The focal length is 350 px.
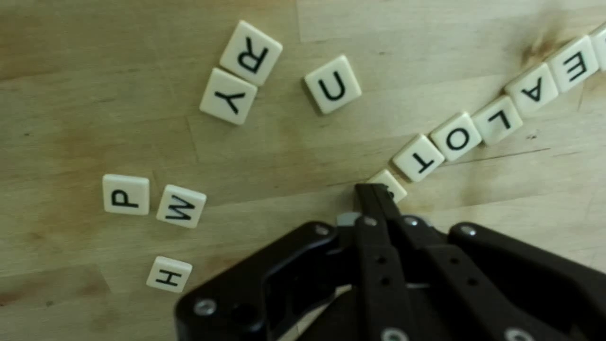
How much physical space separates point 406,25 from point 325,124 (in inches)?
2.04

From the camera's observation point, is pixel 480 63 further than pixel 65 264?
No

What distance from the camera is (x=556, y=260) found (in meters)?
0.10

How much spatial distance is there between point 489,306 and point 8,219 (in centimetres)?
19.5

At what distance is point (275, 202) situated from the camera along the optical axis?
17.2 centimetres

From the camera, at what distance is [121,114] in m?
0.14

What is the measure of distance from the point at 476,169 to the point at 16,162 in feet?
0.69

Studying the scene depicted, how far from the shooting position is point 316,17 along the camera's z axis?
0.440 feet

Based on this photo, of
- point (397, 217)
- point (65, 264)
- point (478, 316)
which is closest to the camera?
point (478, 316)

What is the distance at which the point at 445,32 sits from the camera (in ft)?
0.47

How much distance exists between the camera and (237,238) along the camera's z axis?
18.0 cm

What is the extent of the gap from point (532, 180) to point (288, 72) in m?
0.14

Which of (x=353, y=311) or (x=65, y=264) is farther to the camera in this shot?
(x=65, y=264)

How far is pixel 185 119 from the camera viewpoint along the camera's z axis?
14.7 centimetres

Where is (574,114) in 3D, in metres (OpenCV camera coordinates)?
(0.130, -0.028, 0.169)

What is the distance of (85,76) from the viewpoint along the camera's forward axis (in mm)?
134

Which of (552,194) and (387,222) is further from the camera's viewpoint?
(552,194)

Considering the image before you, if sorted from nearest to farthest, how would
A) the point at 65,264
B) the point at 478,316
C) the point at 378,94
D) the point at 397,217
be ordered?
the point at 478,316
the point at 397,217
the point at 378,94
the point at 65,264

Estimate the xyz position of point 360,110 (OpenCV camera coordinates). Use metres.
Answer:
(0.025, -0.027, 0.155)

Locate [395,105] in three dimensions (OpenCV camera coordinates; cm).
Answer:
(4.0, -3.0, 15.5)

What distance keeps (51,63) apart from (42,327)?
0.491 feet

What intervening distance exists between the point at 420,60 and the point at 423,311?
0.10 metres

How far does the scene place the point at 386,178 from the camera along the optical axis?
171 mm
